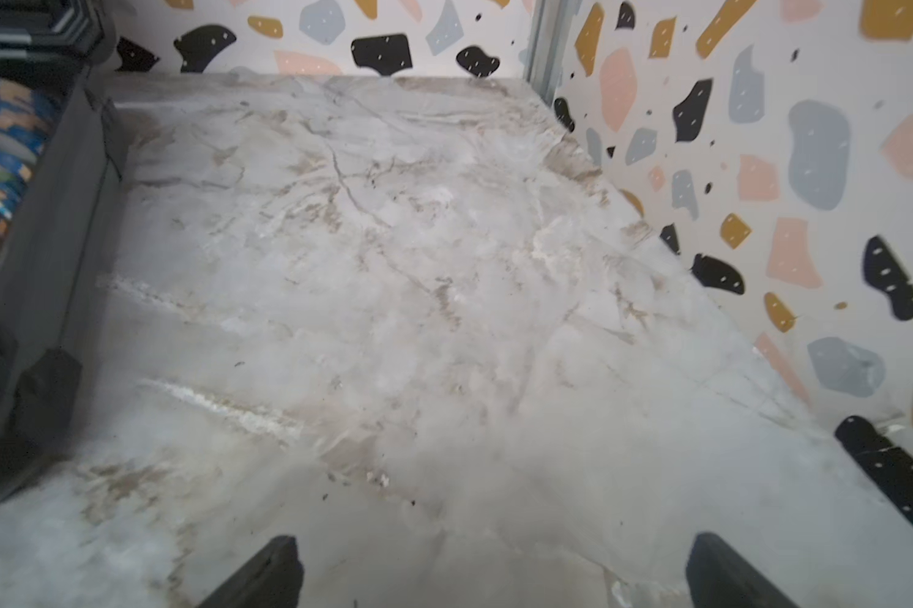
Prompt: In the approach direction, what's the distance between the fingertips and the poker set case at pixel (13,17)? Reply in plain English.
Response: Roughly 0.188 m.

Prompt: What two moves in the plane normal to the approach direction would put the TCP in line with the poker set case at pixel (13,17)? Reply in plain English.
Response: 0.249 m to the left and 0.124 m up, then it's aligned.

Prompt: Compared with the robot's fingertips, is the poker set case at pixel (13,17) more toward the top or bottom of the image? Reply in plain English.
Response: The poker set case at pixel (13,17) is closer to the top edge than the robot's fingertips.

